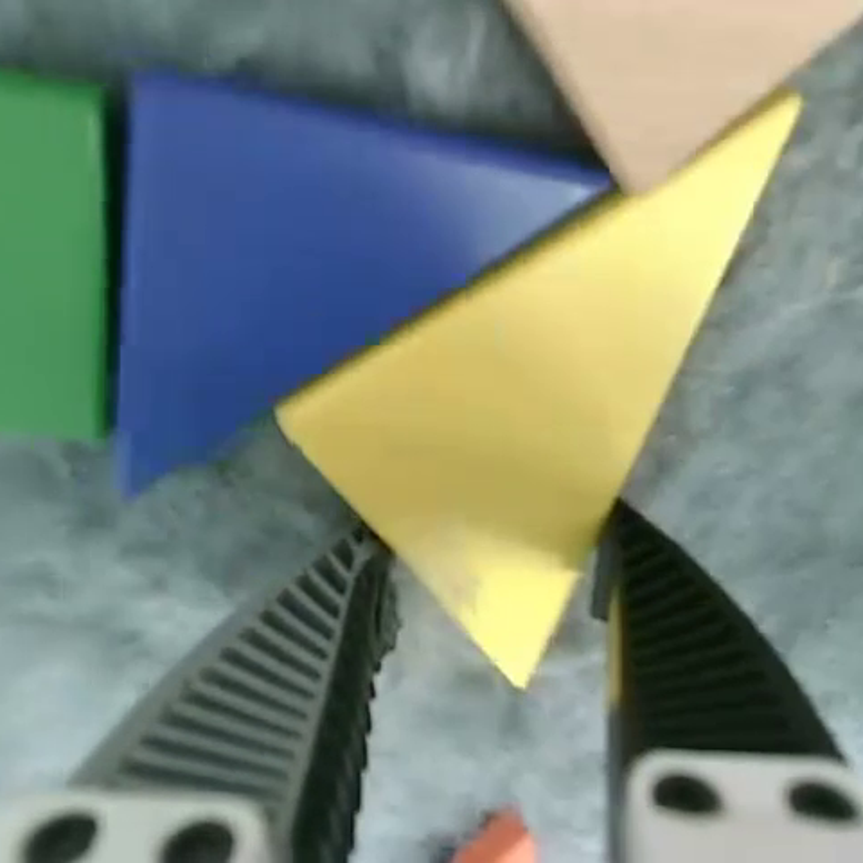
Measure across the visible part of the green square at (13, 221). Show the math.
True span ≈ 3.8 cm
Edges: (13, 72), (13, 432)
Span in the image = 432 − 72 = 360 px
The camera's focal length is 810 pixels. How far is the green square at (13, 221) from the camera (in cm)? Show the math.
Distance from the camera = focal length × true span / span in the image = 810 × 3.8 / 360 = 8.6 cm
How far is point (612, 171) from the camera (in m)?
0.093
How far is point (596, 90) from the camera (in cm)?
8.5
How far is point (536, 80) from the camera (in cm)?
8.8
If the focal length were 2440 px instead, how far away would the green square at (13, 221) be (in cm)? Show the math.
Distance from the camera = focal length × true span / span in the image = 2440 × 3.8 / 360 = 25.8 cm
